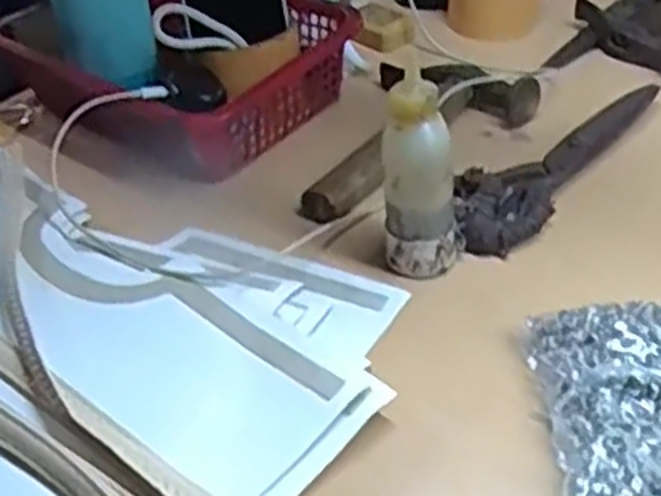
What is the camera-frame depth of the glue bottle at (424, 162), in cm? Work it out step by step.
Edges: (412, 45), (419, 279)
Physical size across the view ~ 14.0 cm
Size in the image = sqrt((419 - 412)**2 + (279 - 45)**2) = 234 px
Focal length ~ 920 px
Distance = focal length * physical size / size in the image = 920 * 14.0 / 234 = 55.0 cm
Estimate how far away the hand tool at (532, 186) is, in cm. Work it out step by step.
Edges: (453, 193), (656, 96)
Physical size across the view ~ 16.3 cm
Size in the image = sqrt((656 - 453)**2 + (193 - 96)**2) = 225 px
Distance = focal length * physical size / size in the image = 920 * 16.3 / 225 = 66.6 cm
